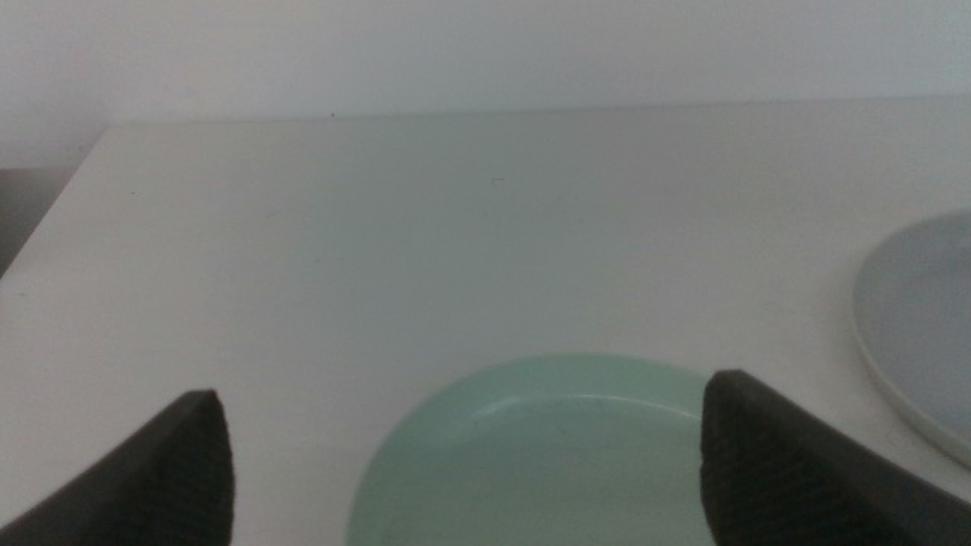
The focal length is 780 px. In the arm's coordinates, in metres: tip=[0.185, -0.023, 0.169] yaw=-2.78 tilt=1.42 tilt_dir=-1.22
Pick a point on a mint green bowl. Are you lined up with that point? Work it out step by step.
Mint green bowl: at (542, 454)
Going straight down, the gripper lands: below the picture
Gap right in the picture ≈ 0.041 m
Gap up in the picture ≈ 0.140 m
Picture right, in the arm's axes = (cos(yaw), sin(yaw)) = (cos(-2.78), sin(-2.78)) = (-0.935, -0.354)
Picture up, in the arm's axes = (-sin(yaw), cos(yaw)) = (0.354, -0.935)
Move = gap right × picture right + gap up × picture up = 0.041 × (-0.935, -0.354) + 0.140 × (0.354, -0.935) = (0.011, -0.145) m
New position = tip + move = (0.185, -0.023) + (0.011, -0.145) = (0.196, -0.168) m
Distance to move = √(0.011² + (-0.145)²) = 0.145 m
Lined up (within 0.02 m)? 0.145 ≥ 0.02, so no
